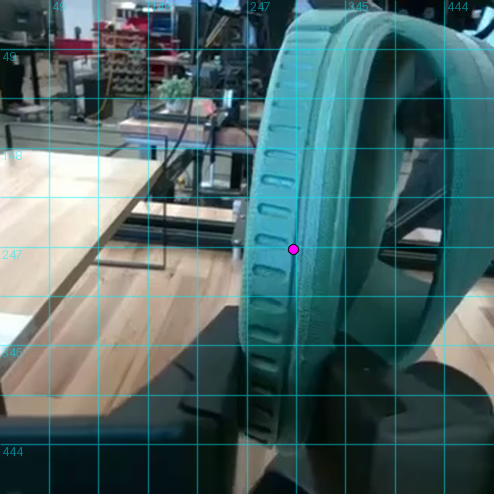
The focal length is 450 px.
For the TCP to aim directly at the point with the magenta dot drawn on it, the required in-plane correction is 0.00 meters to the right and 0.03 meters up.
